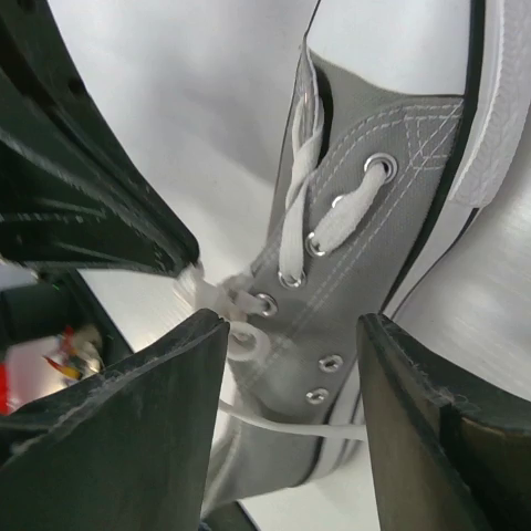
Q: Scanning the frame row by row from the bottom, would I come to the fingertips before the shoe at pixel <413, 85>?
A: yes
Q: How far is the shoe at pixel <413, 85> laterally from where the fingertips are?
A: 36mm right
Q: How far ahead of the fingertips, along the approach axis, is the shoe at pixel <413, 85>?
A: 46mm
